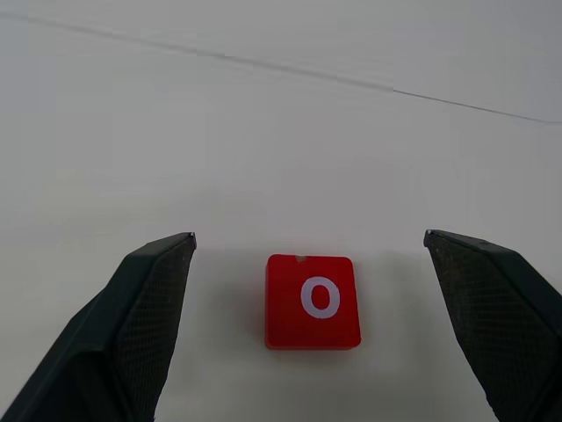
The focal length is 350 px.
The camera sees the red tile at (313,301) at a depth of 4 in.
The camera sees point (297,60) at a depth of 7 in.
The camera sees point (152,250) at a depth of 3 in.
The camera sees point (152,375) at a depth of 3 in.
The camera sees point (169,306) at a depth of 3 in.
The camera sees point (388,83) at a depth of 8 in.
